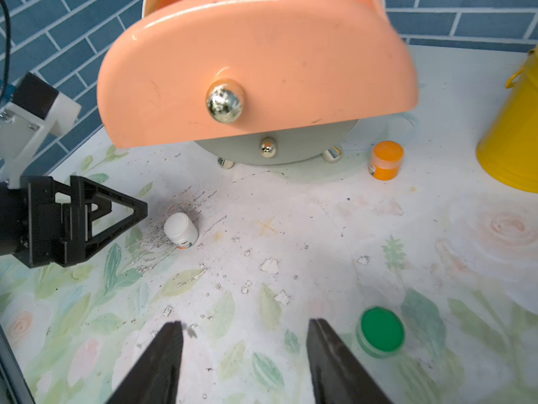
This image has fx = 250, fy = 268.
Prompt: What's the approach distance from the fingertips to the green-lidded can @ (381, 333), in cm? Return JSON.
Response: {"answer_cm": 7.3}

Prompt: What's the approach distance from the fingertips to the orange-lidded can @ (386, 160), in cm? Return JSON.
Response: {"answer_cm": 21.8}

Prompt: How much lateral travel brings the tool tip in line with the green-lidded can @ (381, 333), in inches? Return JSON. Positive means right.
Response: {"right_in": 4.5}

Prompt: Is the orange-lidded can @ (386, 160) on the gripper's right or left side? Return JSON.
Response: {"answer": "right"}

